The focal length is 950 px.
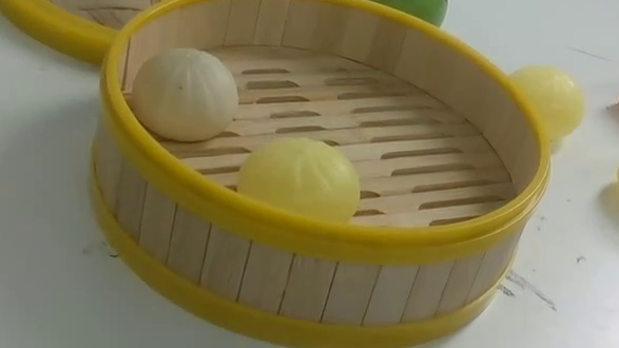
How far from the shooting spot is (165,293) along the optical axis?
0.413 m

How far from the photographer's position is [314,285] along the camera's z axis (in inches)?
15.22

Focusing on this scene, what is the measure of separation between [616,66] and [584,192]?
0.603ft

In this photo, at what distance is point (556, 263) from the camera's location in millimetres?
491

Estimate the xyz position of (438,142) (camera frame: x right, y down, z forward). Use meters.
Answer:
(0.068, -0.016, 0.504)

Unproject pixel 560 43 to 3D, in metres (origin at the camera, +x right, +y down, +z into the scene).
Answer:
(0.186, -0.096, 0.707)

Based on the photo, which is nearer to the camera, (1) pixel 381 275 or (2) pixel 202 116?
(1) pixel 381 275

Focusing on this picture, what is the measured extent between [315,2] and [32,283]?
0.227 m

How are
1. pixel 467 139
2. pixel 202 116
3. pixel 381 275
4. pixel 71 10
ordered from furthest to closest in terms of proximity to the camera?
pixel 71 10
pixel 467 139
pixel 202 116
pixel 381 275

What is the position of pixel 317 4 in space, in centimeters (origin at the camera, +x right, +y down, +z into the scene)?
(0.5, -9.5, 53.3)

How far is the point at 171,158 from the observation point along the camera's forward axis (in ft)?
1.269

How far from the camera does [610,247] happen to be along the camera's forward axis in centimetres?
51.1

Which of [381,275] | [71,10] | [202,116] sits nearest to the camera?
[381,275]

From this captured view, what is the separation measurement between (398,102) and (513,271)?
115 millimetres

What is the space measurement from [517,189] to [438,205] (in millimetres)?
44

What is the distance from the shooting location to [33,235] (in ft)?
1.397

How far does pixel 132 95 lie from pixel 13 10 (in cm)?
15.5

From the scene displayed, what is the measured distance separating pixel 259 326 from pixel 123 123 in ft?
0.338

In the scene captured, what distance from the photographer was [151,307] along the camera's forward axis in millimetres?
406

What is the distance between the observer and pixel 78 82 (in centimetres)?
53.0

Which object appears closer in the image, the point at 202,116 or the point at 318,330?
the point at 318,330

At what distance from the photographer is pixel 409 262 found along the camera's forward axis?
384 mm

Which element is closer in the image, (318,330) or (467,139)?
(318,330)
